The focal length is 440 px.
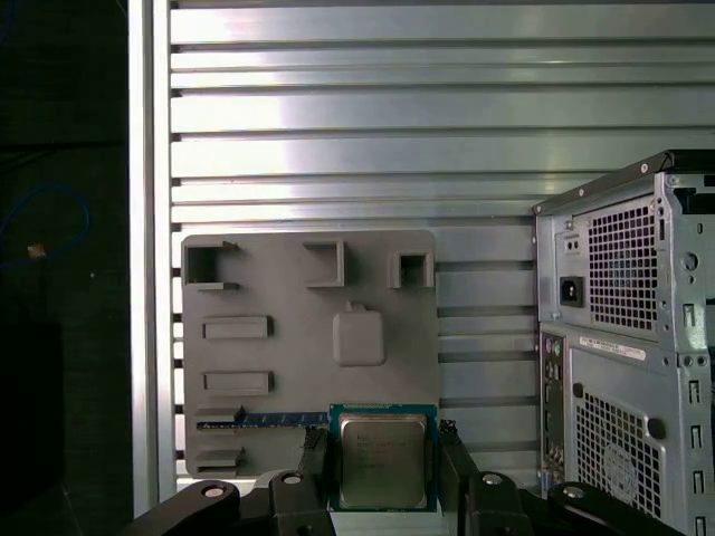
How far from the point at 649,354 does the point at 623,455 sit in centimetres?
7.1

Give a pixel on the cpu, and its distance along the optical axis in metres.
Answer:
(382,456), 0.146 metres

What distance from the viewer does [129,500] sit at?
1.207m

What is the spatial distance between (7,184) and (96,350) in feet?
1.736

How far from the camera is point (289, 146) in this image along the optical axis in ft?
1.278

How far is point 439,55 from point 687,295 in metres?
0.285

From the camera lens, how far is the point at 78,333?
121.8 cm

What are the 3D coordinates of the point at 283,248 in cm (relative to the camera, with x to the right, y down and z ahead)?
(-6.4, -2.1, 38.1)

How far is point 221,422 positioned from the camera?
1.167 feet

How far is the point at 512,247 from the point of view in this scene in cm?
39.0

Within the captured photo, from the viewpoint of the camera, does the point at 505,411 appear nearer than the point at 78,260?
Yes

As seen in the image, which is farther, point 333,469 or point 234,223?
point 234,223

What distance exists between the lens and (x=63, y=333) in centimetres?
121.7

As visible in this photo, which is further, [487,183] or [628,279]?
[487,183]

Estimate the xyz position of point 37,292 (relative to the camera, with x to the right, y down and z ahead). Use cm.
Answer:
(-89.5, 5.3, 122.0)

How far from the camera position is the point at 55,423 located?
119.3cm

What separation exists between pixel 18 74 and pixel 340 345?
4.914ft

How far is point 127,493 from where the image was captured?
1.207m
